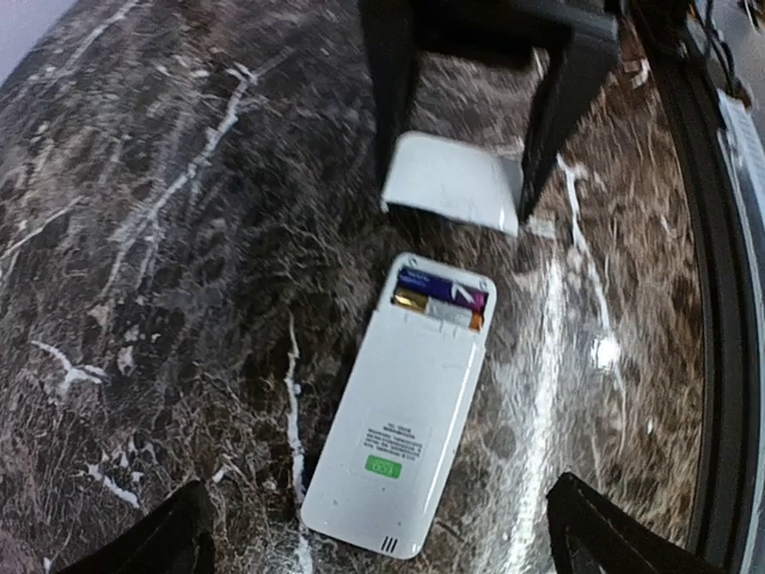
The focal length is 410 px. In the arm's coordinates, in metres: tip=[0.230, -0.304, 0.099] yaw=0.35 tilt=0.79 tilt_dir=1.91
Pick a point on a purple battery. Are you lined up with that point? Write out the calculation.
Purple battery: at (426, 284)
Where the gripper would land if lowered vertically: (379, 481)
Gap right in the picture ≈ 0.024 m
Gap up in the picture ≈ 0.089 m
Picture right, in the arm's axes = (cos(yaw), sin(yaw)) = (cos(0.35), sin(0.35)) = (0.939, 0.343)
Picture up, in the arm's axes = (-sin(yaw), cos(yaw)) = (-0.343, 0.939)
Move = gap right × picture right + gap up × picture up = 0.024 × (0.939, 0.343) + 0.089 × (-0.343, 0.939) = (-0.008, 0.092) m
New position = tip + move = (0.230, -0.304) + (-0.008, 0.092) = (0.222, -0.212) m
Distance to move = √((-0.008)² + 0.092²) = 0.092 m
Lined up (within 0.02 m)? 0.092 ≥ 0.02, so no
